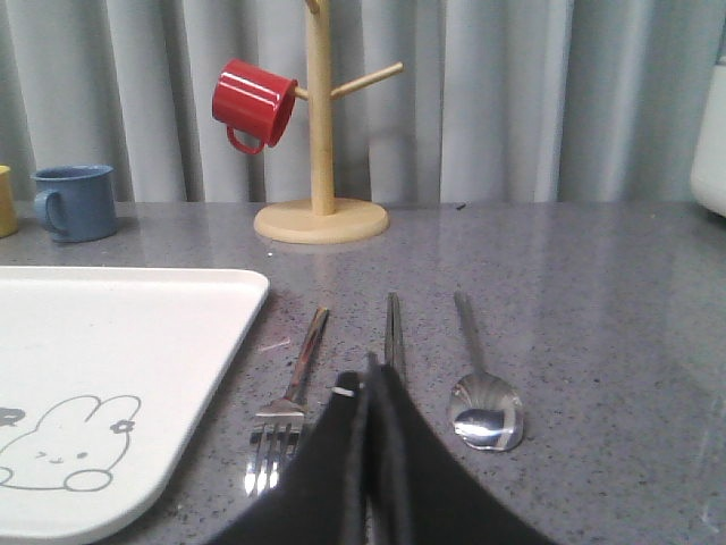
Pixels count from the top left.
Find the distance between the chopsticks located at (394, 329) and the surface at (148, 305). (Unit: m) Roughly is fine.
About 0.19 m apart.
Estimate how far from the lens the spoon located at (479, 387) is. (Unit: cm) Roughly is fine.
31 cm.
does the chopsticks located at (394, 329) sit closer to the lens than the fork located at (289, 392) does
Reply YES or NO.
NO
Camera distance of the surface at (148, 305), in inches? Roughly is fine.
About 16 in from the camera.
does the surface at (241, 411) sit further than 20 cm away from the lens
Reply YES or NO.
YES
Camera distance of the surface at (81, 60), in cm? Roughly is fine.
Roughly 66 cm from the viewpoint.
